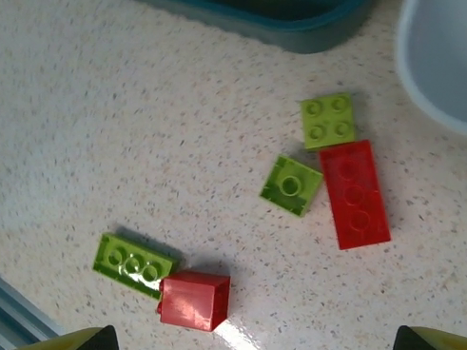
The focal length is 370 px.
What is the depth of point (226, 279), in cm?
26.9
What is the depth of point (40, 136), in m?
0.321
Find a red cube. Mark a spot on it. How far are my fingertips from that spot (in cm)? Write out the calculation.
Where the fingertips would meet: pixel (255, 345), depth ≈ 9.3 cm
Red cube: pixel (194, 302), depth ≈ 24.8 cm
Ahead = object depth − fingertip depth = 24.8 − 9.3 = 15.5 cm
Right of the fingertips ≈ -3.8 cm
Down from the fingertips ≈ 2.9 cm
Total distance = √(ahead² + right² + down²) = √(15.5² + (-3.8)² + 2.9²) = 16.2 cm
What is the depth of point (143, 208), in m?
0.294
